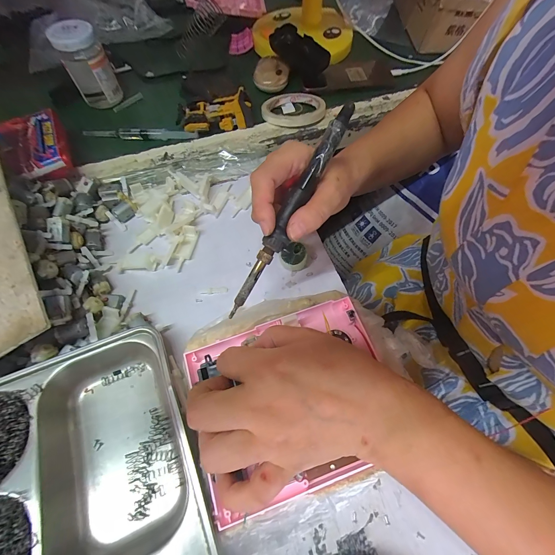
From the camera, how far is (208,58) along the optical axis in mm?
519

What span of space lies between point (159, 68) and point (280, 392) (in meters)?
0.605

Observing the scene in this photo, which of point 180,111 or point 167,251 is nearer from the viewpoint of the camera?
point 167,251

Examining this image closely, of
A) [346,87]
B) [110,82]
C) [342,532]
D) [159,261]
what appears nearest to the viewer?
[342,532]

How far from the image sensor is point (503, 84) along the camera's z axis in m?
0.183

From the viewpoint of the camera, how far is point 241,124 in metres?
0.416

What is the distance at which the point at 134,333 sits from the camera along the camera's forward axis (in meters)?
0.263

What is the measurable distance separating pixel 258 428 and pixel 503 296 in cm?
19.0

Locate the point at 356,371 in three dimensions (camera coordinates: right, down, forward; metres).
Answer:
(0.051, 0.061, 0.178)

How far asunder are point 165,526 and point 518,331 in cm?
29.9

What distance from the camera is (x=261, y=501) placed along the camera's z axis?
161 mm

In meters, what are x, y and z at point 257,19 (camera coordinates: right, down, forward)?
(-0.041, -0.526, 0.563)

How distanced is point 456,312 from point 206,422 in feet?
0.858

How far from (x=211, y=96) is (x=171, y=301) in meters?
0.363

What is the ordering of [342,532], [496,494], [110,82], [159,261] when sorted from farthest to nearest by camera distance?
[110,82], [159,261], [342,532], [496,494]

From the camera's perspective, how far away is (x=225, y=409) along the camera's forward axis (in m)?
0.168

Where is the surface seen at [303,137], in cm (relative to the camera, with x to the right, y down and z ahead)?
(4.0, -21.5, 42.3)

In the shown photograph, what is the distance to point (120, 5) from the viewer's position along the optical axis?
0.577 m

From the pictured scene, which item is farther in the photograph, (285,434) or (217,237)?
(217,237)

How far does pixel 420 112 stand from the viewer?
33.3 cm

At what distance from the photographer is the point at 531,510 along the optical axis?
0.483 feet

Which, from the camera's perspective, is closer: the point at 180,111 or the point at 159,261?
the point at 159,261

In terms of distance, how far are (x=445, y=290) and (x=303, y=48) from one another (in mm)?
470
